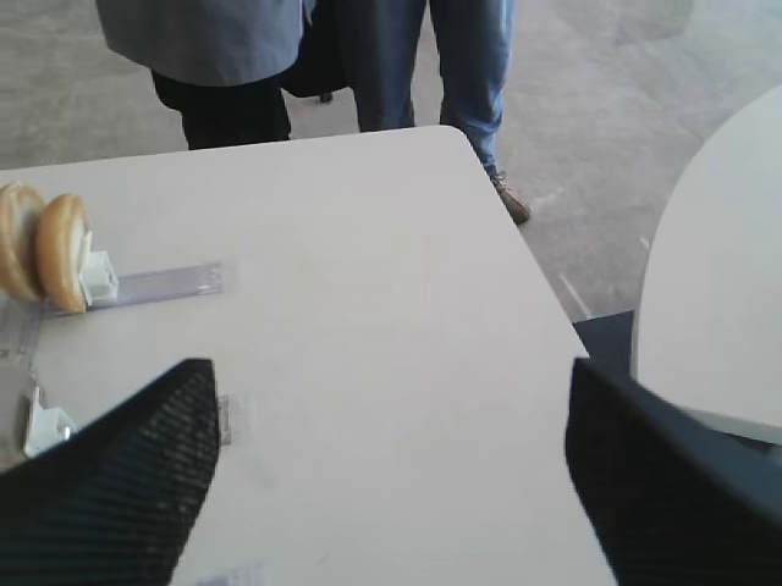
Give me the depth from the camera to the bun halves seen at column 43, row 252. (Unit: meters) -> 0.452 meters
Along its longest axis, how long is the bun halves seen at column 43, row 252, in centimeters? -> 9.2 centimeters
